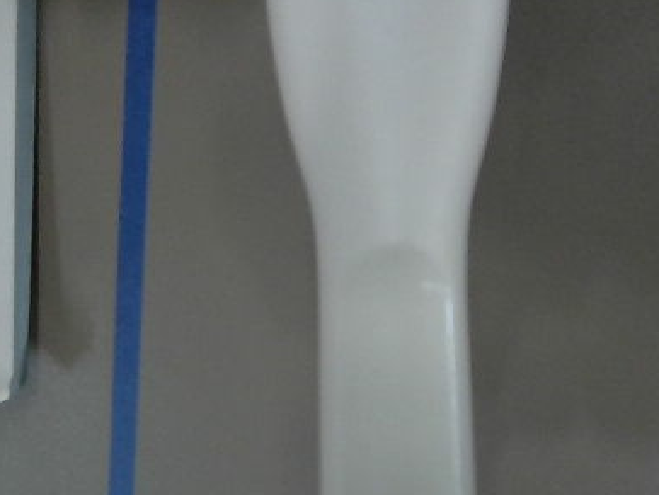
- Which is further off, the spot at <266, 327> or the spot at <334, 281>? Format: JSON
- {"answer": "spot at <266, 327>"}
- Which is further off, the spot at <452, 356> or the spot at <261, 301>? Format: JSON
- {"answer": "spot at <261, 301>"}
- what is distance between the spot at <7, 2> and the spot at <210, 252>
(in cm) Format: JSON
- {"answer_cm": 9.4}
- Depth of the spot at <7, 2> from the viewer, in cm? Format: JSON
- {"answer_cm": 22.3}
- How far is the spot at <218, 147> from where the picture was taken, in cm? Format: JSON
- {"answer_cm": 21.0}
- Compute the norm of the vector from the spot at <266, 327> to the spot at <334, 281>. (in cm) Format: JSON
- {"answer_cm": 10.5}
